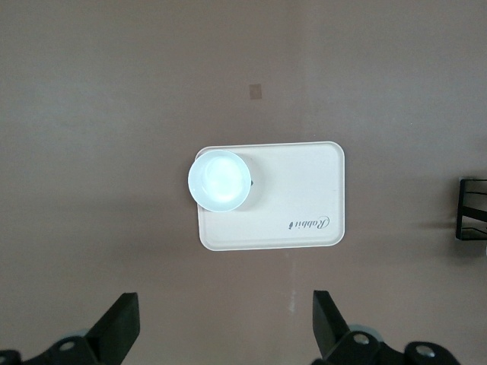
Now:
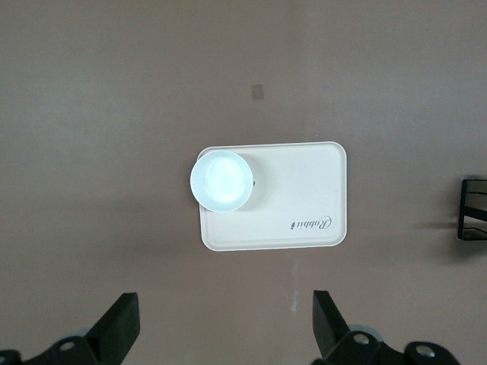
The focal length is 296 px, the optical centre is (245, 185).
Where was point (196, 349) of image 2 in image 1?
[194, 349]
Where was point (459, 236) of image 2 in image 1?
[457, 236]
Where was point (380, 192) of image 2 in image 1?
[378, 191]
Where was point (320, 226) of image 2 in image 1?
[318, 226]
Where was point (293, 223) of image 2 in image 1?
[291, 223]
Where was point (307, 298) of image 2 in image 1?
[305, 298]
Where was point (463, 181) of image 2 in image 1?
[461, 181]
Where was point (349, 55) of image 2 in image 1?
[347, 54]
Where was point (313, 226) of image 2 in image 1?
[311, 226]
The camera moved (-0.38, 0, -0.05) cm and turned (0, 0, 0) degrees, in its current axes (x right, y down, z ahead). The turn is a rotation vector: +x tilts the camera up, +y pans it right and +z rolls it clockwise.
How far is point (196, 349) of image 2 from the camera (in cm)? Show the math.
Same point in image 1: (194, 349)
Lens distortion: small
Without the rotation = (194, 349) rotated by (0, 0, 0) degrees = (194, 349)
Parallax in x = 194 - 196 = -2 px, too small to triangulate
Depth by eye ≈ 65.8 cm
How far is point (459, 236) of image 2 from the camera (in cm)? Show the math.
Same point in image 1: (457, 236)
Lens distortion: small
Without the rotation = (457, 236) rotated by (0, 0, 0) degrees = (457, 236)
Parallax in x = 457 - 459 = -2 px, too small to triangulate
Depth by eye ≈ 62.5 cm
